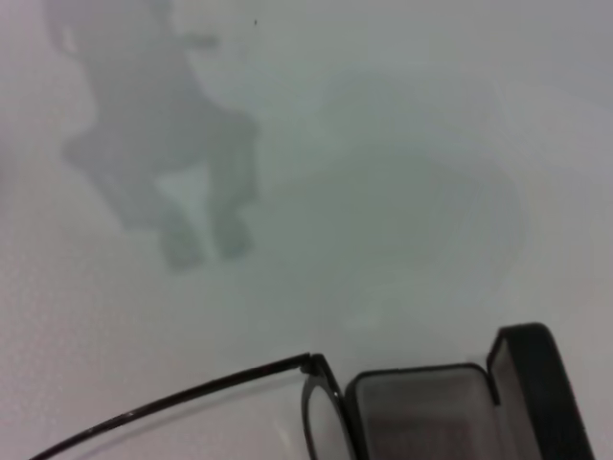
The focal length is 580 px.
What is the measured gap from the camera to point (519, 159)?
13.10 inches

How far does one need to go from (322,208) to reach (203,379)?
0.320 feet

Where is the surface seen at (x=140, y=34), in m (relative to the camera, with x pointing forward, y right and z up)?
(0.290, -0.086, 0.097)

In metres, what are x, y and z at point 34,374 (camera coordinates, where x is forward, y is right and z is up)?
(0.212, -0.101, -0.052)

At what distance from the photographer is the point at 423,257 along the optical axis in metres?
0.285

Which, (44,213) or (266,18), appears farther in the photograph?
(266,18)

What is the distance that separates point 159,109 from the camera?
27.5 cm

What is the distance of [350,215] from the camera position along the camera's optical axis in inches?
11.10

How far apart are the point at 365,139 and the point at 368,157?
0.037ft

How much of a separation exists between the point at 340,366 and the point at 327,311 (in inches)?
0.96

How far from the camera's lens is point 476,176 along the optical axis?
1.042ft

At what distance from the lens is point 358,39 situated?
0.335 metres

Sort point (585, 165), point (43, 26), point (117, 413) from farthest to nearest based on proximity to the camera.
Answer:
1. point (585, 165)
2. point (43, 26)
3. point (117, 413)

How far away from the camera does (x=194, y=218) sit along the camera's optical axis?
0.256 metres

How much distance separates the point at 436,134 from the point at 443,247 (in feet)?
0.227

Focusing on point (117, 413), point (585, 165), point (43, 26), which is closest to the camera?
point (117, 413)

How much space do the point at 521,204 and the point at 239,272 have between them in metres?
0.164

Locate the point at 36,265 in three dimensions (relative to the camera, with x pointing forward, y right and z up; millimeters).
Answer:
(228, -108, -13)

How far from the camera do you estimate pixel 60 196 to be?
0.243 m

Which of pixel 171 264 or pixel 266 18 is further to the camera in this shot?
pixel 266 18

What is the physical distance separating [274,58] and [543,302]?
188 millimetres

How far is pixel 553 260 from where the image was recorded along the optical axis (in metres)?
0.309
